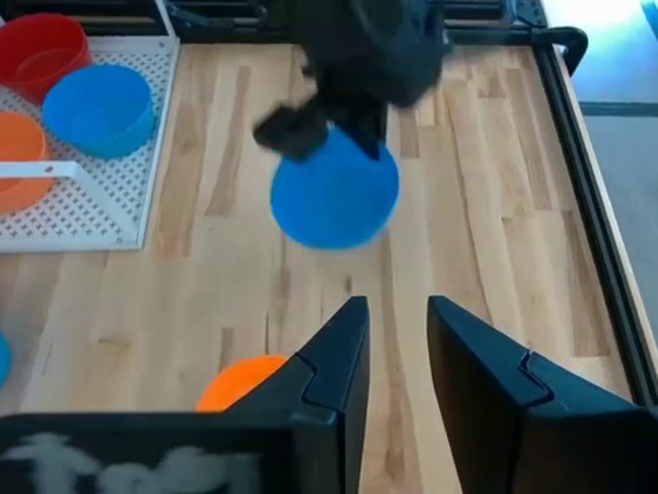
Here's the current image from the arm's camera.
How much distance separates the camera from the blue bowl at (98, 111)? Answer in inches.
21.4 inches

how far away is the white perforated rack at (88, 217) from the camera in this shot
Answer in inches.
19.5 inches

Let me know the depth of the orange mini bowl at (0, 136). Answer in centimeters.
49.9 centimeters

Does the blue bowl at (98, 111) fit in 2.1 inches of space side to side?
No

